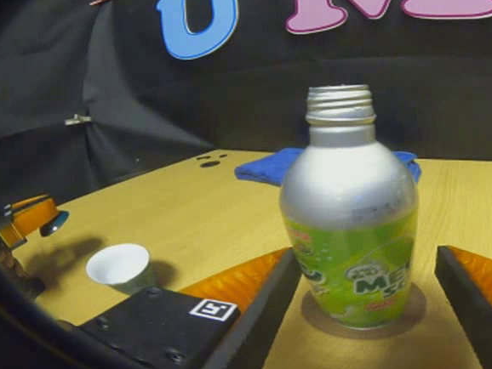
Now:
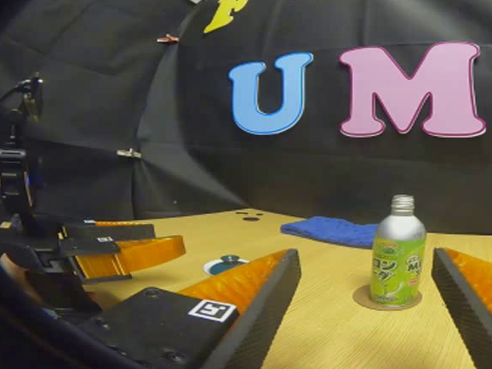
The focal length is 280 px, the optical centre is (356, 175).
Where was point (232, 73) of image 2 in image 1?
[160, 4]
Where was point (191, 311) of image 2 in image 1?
on the gripper
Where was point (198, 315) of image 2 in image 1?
on the gripper
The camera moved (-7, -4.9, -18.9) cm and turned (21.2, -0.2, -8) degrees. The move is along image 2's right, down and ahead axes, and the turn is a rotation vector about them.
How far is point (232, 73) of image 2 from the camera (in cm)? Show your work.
Match in image 1: (160, 4)
Lens distortion: too large to triangulate
Estimated depth ≈ 100.2 cm
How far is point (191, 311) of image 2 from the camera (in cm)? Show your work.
Match in image 1: it moves with the camera, so can't triangulate
Estimated depth ≈ 7.0 cm
